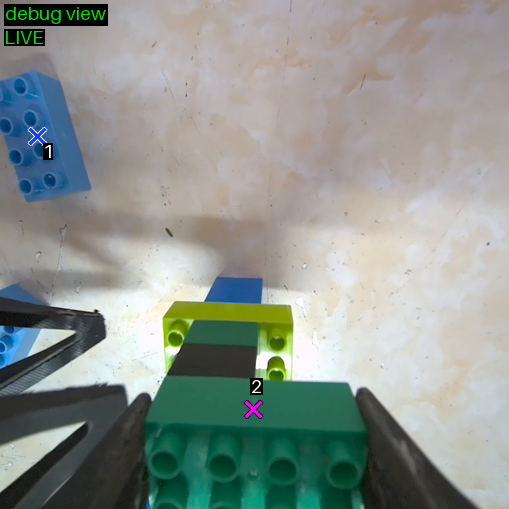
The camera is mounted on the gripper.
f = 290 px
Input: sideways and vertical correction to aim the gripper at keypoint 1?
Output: 125 millimeters to the left, 67 millimeters up
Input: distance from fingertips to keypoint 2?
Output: 12 millimeters
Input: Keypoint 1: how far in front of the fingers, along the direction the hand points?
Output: 110 millimeters
